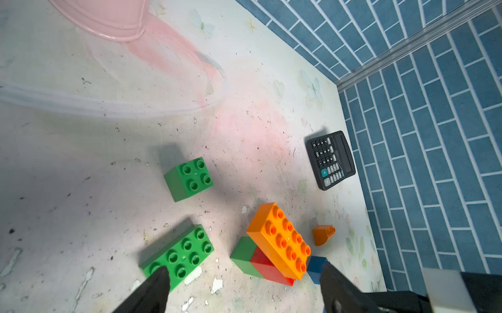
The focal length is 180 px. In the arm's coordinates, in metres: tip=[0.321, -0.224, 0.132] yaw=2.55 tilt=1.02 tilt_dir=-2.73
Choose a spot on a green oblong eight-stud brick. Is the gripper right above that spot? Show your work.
Green oblong eight-stud brick: at (177, 253)
Going straight down, the gripper lands at: (176, 253)
Offset right in the image ≈ 0.002 m
Offset up in the image ≈ 0.000 m
Image right, in the arm's axes = (cos(yaw), sin(yaw)) = (cos(2.55), sin(2.55)) = (-0.830, 0.558)
Image up, in the arm's axes = (-sin(yaw), cos(yaw)) = (-0.558, -0.830)
Move = offset right × image right + offset up × image up = 0.002 × (-0.830, 0.558) + 0.000 × (-0.558, -0.830) = (-0.002, 0.001) m
New position = tip + move = (0.321, -0.224) + (-0.002, 0.001) = (0.319, -0.223) m
Distance to move = √((-0.002)² + 0.001²) = 0.002 m
Lined up (within 0.02 m)? 0.002 < 0.02, so yes
